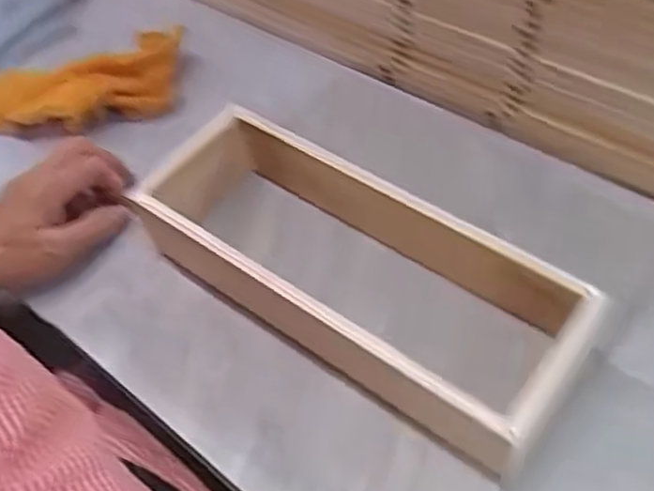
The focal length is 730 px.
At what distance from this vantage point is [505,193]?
1.894ft

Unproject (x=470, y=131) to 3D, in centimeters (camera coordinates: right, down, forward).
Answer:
(11.4, -9.1, 57.0)

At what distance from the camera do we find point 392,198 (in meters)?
0.448

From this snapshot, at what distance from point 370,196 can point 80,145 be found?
22.0cm

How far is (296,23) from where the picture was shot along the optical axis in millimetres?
628

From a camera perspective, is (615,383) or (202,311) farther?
(202,311)

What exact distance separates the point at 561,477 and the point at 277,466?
0.158 meters

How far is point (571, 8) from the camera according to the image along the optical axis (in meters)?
0.428

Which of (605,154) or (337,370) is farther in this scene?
(605,154)

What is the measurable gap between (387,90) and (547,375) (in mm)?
306

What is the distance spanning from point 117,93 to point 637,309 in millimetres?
422

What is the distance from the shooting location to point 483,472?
1.293ft

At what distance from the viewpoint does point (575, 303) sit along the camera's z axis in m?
0.388

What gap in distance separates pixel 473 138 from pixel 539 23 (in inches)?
5.30

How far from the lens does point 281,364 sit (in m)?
0.452

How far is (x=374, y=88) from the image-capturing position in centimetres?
61.5

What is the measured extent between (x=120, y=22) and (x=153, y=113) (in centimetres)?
13.0

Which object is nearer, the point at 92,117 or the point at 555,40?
the point at 555,40

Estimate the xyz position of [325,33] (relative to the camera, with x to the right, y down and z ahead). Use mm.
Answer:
(-1, -178, 611)

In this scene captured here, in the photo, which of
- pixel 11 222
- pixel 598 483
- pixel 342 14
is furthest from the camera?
pixel 342 14

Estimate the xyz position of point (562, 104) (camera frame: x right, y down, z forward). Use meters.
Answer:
(0.163, -0.098, 0.490)

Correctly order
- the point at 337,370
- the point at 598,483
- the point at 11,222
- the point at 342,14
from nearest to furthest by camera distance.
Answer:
the point at 598,483
the point at 337,370
the point at 11,222
the point at 342,14

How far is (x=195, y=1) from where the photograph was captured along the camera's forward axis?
0.702 metres
